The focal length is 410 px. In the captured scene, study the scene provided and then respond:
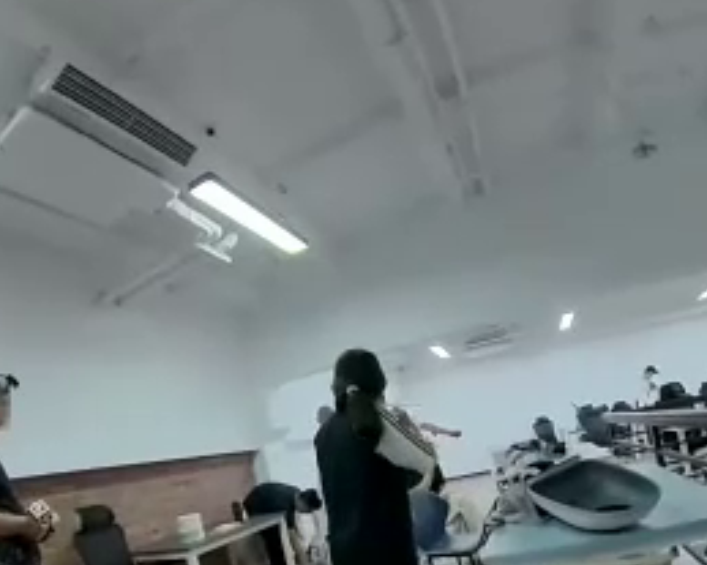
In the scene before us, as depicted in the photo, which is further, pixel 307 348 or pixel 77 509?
pixel 307 348

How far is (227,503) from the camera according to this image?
3.510 meters

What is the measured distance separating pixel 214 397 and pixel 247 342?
0.903 m

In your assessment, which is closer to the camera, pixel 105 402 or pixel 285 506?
pixel 105 402

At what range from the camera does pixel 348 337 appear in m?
4.277

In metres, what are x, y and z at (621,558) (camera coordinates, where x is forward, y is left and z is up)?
(0.749, -0.689, -0.676)

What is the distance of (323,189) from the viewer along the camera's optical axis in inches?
145.09

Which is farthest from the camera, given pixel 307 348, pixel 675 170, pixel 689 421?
pixel 307 348

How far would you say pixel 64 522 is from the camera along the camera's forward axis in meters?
2.188

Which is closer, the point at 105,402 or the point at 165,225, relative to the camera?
the point at 105,402

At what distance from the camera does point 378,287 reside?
13.916 ft

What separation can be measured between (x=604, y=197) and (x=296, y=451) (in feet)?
13.641

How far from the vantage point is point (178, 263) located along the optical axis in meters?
3.117

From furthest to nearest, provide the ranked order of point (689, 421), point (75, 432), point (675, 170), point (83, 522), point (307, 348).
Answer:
point (307, 348) → point (675, 170) → point (75, 432) → point (83, 522) → point (689, 421)

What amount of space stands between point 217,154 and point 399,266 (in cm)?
196.1

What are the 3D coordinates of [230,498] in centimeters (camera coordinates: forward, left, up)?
(357.4, 125.4, -194.8)

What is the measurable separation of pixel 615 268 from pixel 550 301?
67.5 cm

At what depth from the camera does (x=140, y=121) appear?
1956 mm

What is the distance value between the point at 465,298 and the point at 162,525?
10.753ft

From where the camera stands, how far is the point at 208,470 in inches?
138.26

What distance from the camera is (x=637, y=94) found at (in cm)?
300.4

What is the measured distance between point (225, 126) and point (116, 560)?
9.368 feet

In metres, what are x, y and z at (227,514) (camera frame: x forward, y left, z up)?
(3.449, 1.269, -2.055)
